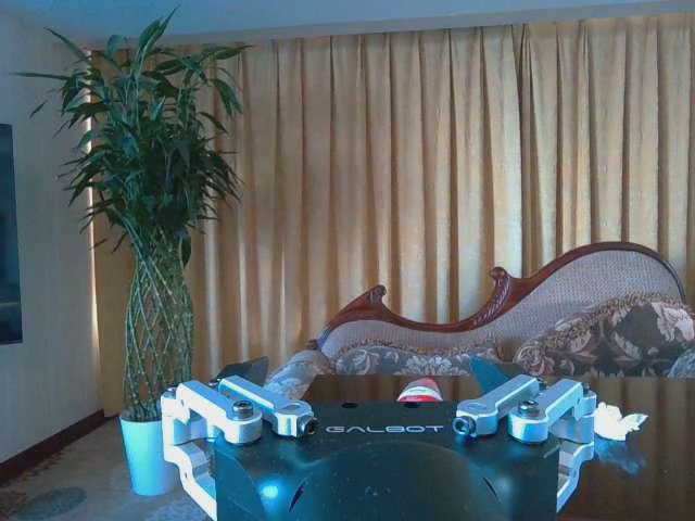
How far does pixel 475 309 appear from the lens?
251.7cm

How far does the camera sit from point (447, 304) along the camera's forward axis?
2.543 meters

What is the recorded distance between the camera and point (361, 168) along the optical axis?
2576 millimetres

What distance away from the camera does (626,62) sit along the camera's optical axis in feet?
8.053

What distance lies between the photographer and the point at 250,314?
8.715 feet

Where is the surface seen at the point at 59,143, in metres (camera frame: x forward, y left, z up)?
(2.449, 1.674, 0.706)

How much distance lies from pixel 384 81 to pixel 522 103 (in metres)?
0.818

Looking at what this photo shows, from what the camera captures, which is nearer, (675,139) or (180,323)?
(180,323)

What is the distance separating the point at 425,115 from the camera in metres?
2.530

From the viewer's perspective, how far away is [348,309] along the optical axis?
2054mm

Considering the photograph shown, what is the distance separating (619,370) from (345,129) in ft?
6.146

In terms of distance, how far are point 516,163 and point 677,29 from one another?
117.3 centimetres

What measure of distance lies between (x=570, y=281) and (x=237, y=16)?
2177 millimetres

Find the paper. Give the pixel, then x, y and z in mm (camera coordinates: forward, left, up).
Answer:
[613, 424], at (555, -344, -208)

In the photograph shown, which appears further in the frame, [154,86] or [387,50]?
[387,50]

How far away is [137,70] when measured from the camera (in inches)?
73.53

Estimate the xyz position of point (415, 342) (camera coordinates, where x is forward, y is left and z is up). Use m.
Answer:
(1.925, -0.296, -0.343)
